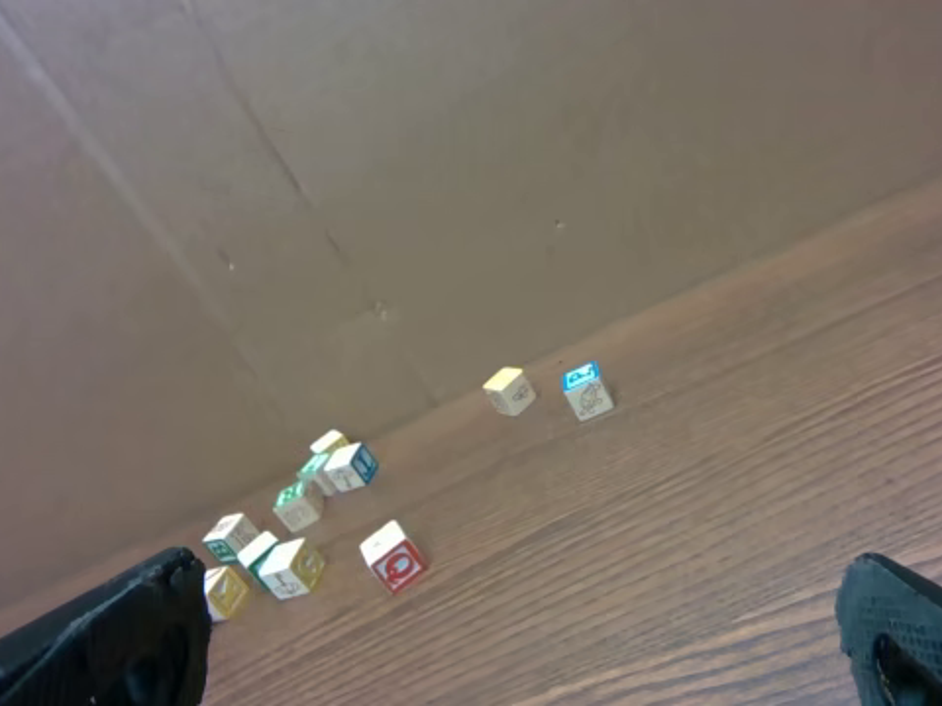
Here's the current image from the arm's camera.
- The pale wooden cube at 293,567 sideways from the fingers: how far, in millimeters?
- My estimate is 182 millimeters left.
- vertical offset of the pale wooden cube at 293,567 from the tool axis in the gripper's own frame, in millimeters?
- Move 269 millimeters down.
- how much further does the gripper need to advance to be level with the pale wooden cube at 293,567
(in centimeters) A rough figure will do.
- 29 centimeters from the fingertips.
